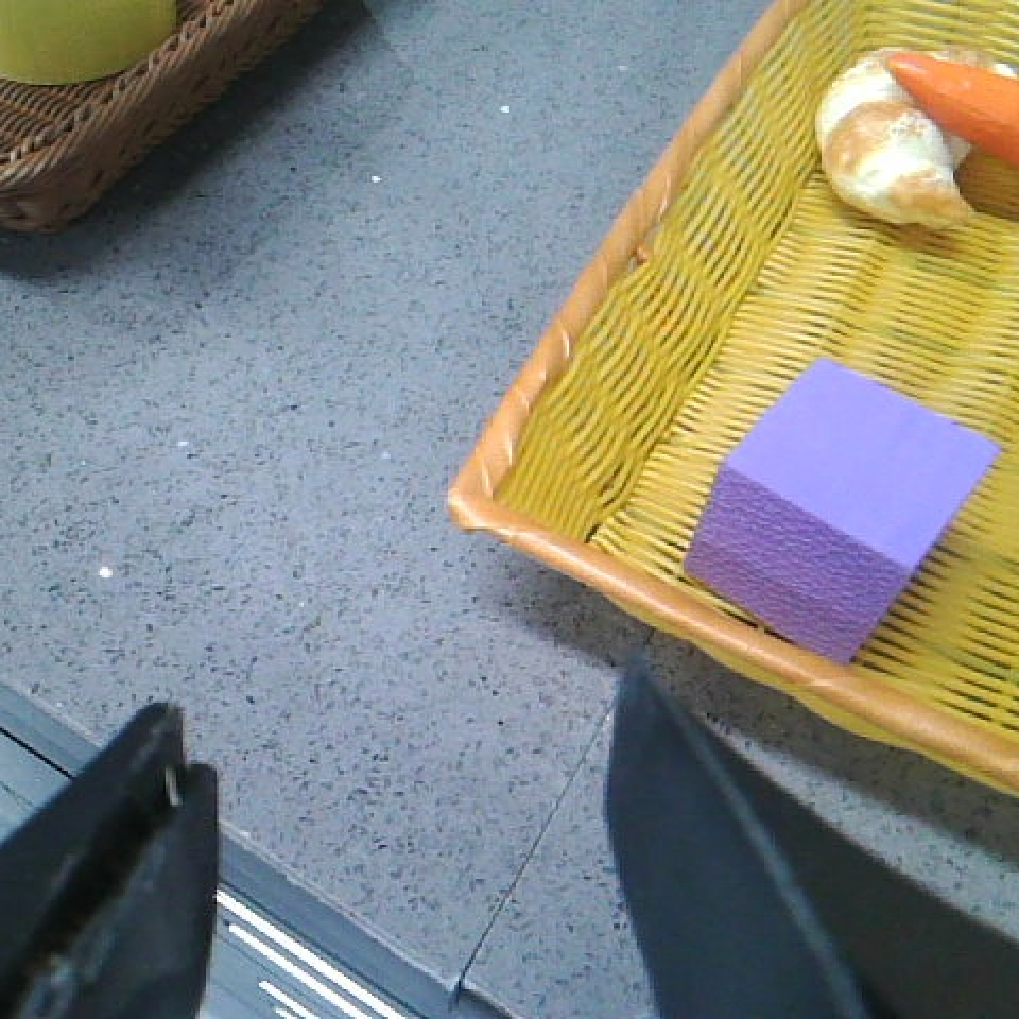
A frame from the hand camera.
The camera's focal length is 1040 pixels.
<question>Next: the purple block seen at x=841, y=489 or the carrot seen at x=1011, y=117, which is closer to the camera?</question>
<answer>the purple block</answer>
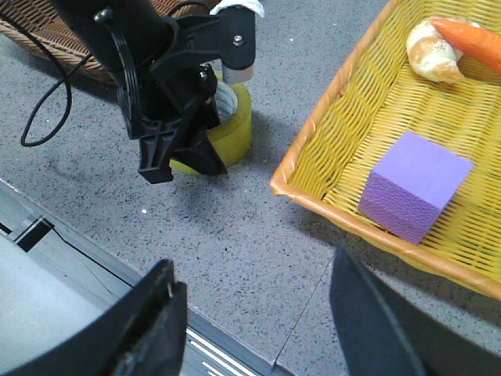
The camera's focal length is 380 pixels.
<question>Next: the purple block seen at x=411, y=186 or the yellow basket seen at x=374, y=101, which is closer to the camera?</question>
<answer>the purple block</answer>
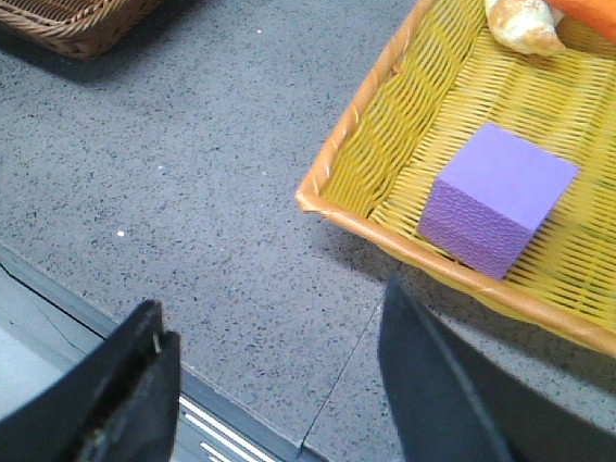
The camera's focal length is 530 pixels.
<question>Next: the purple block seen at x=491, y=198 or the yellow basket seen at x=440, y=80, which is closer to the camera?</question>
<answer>the purple block</answer>
